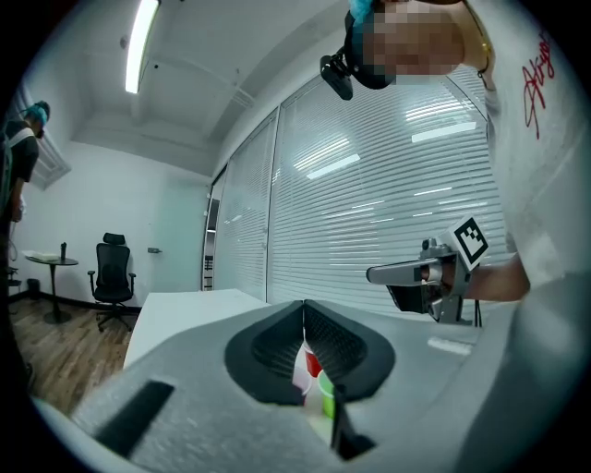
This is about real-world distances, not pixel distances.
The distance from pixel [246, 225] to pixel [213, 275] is 91 cm.
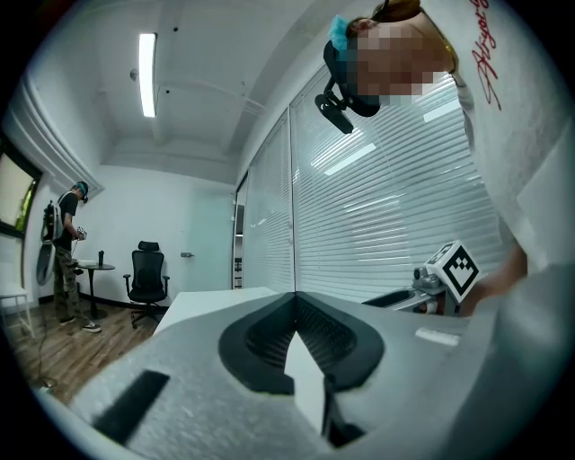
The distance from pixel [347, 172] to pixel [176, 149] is 358 cm.
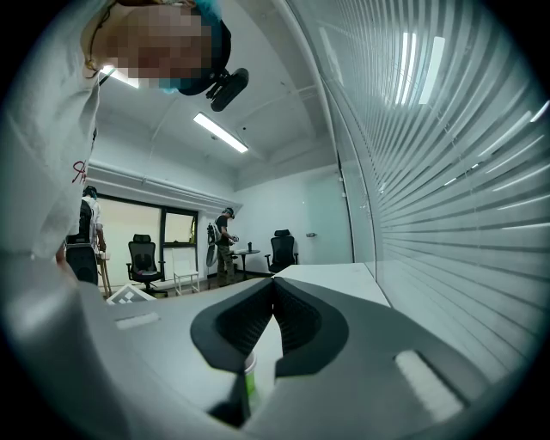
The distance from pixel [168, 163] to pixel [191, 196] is 100 cm.
